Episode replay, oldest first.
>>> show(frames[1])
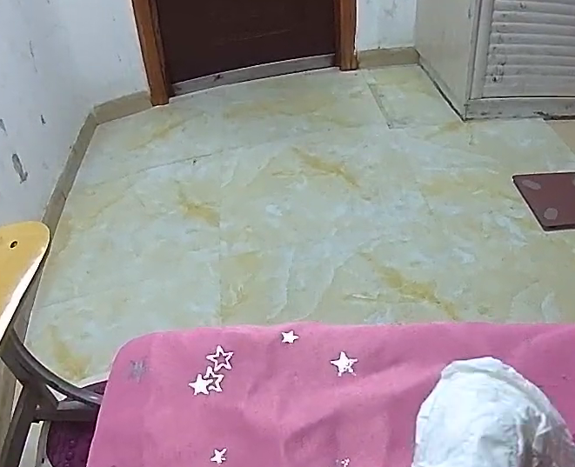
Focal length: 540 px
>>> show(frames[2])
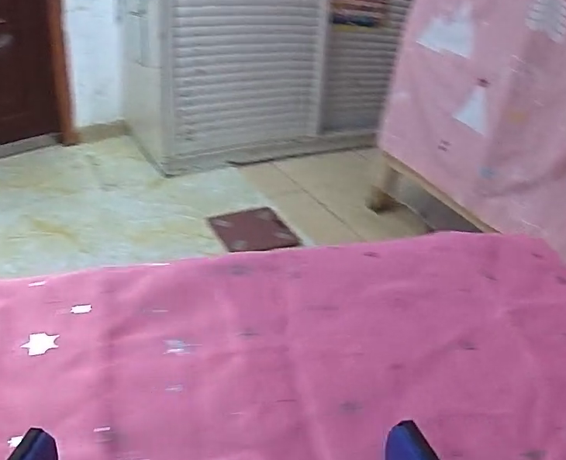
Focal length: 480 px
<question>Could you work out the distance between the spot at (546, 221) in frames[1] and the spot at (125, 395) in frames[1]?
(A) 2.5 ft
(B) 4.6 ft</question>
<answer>B</answer>
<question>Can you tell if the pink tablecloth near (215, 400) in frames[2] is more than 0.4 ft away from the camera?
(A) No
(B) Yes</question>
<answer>B</answer>
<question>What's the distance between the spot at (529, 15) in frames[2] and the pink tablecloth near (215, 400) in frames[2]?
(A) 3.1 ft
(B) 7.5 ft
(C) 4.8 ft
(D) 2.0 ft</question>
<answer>C</answer>
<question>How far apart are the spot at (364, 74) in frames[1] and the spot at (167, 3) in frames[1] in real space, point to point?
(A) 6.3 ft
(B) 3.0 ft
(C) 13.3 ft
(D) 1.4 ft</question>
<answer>B</answer>
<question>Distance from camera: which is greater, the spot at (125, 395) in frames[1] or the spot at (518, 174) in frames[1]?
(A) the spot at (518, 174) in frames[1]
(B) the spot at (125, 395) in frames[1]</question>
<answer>A</answer>
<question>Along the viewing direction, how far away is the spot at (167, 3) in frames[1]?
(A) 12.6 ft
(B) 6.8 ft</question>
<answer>B</answer>
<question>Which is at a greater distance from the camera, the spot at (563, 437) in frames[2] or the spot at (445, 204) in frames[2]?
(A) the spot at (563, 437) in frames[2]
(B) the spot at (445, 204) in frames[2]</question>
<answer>B</answer>
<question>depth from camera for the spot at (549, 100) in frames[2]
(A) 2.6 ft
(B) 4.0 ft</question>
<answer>B</answer>
